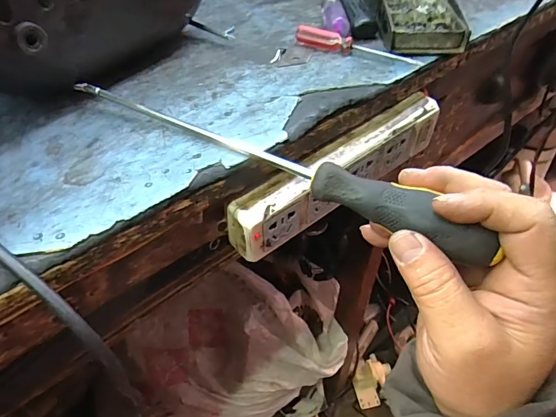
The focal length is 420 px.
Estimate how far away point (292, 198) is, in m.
0.326
